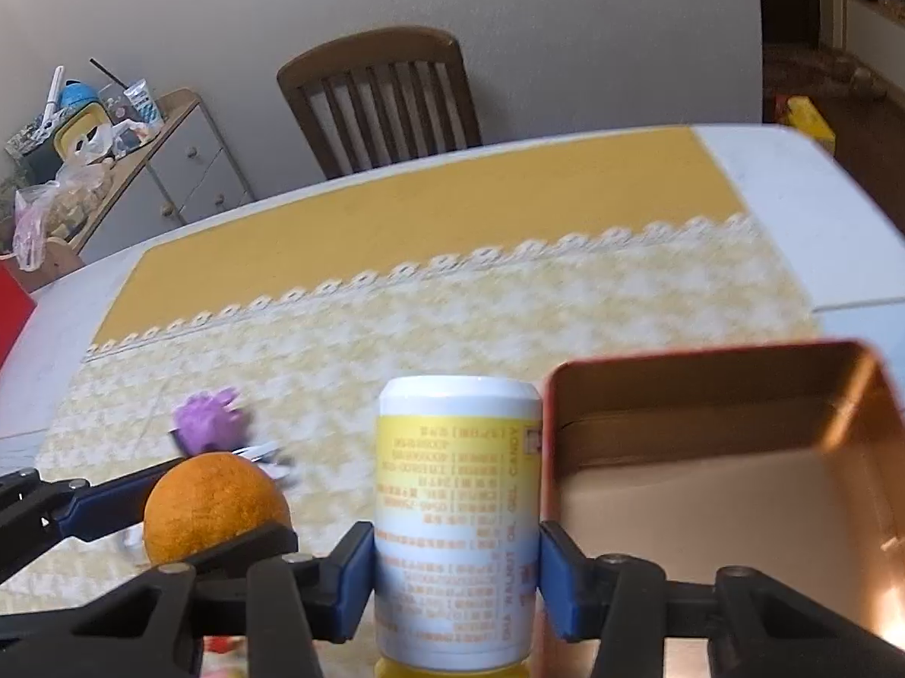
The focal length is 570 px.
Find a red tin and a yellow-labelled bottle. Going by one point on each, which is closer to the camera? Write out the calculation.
Red tin: pixel (760, 484), depth ≈ 27.6 cm
Yellow-labelled bottle: pixel (457, 521), depth ≈ 11.1 cm
Depths: 11.1 < 27.6
Closer: yellow-labelled bottle
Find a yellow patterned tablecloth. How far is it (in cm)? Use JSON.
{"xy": [470, 310], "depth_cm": 41.4}
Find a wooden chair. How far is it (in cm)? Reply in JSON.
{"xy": [387, 96], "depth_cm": 109.7}
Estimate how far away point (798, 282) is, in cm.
35.2
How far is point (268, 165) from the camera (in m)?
1.259
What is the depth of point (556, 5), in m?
0.949
